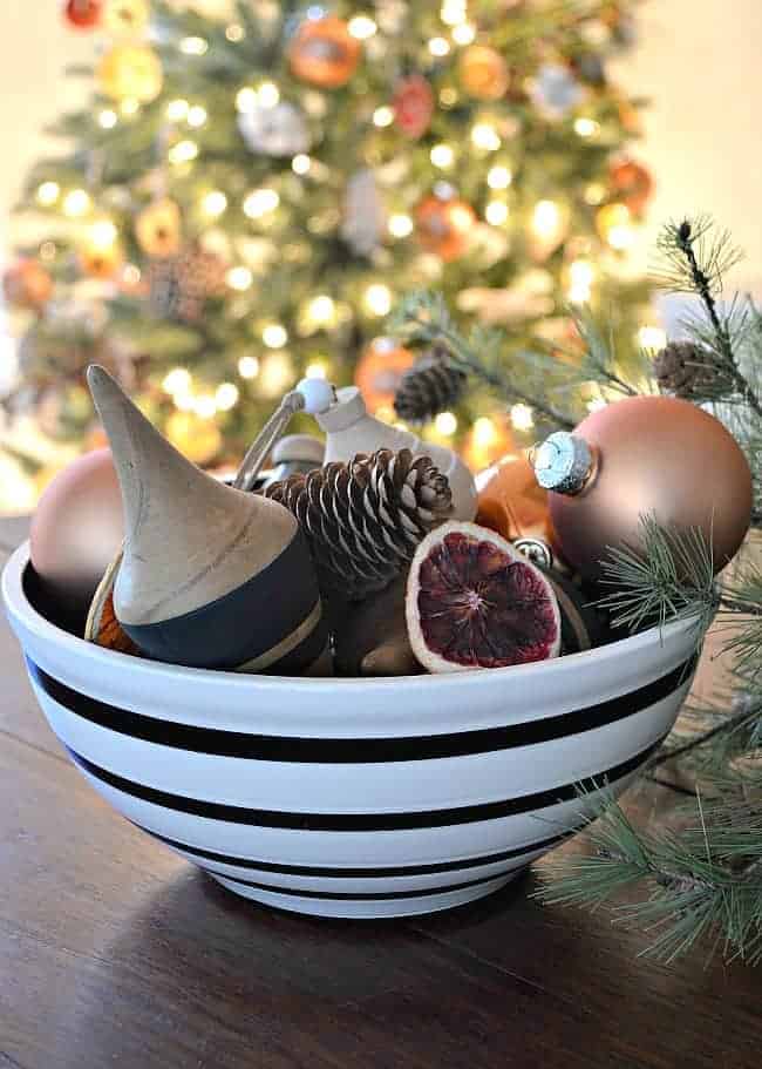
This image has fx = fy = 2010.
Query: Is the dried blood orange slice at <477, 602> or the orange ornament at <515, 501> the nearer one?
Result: the dried blood orange slice
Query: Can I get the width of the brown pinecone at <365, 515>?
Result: 4.3 centimetres
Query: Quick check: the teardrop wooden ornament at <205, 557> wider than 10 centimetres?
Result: no
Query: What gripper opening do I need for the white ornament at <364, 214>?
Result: 5.0 centimetres
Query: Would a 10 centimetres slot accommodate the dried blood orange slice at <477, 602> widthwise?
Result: yes
